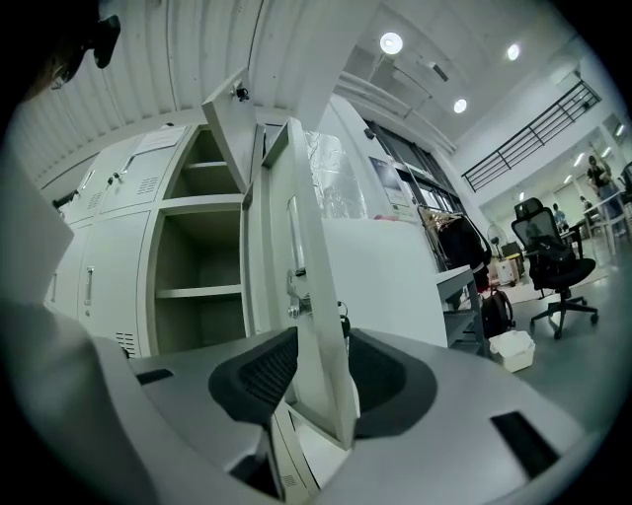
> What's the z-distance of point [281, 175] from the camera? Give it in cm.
~21.8 cm
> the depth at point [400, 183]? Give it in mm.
~1601 mm
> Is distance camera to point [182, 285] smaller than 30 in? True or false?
true
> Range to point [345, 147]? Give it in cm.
~149.9 cm
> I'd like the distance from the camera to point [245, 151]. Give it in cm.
~36.1 cm
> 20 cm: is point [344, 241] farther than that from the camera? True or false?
true
